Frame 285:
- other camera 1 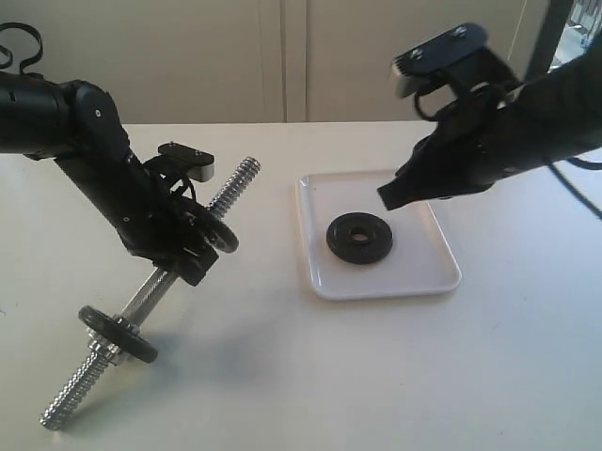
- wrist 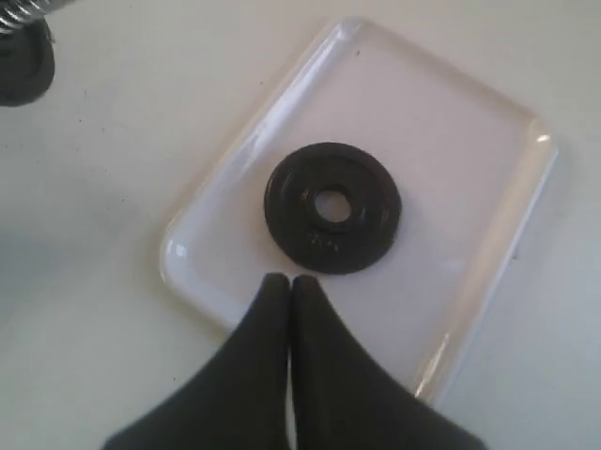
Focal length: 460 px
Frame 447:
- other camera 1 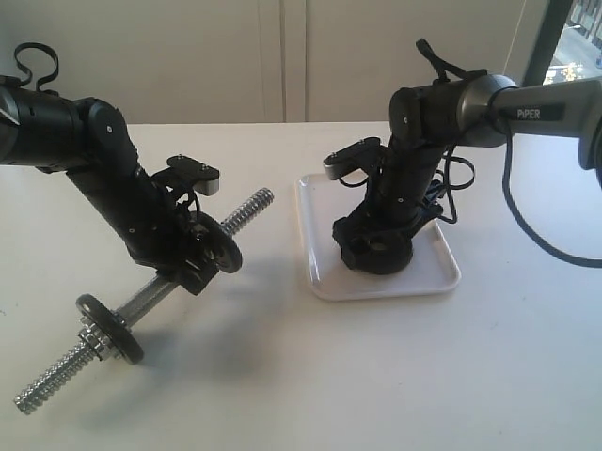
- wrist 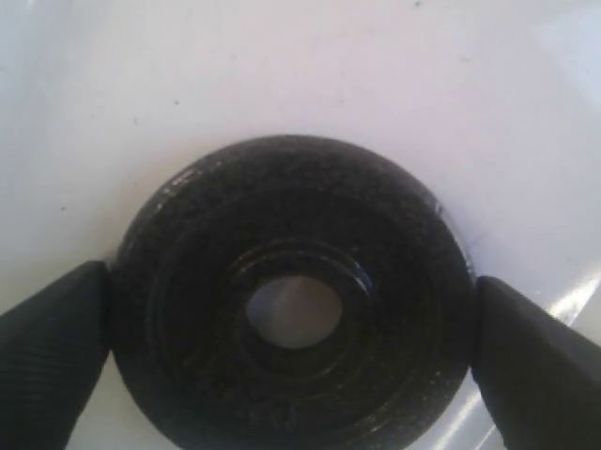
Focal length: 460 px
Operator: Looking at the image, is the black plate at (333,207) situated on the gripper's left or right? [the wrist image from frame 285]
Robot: right
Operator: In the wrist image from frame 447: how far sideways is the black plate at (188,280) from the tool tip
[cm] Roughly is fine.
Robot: 3 cm to the left
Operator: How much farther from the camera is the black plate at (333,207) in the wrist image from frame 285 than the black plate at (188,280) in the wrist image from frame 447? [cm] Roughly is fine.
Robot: 21 cm
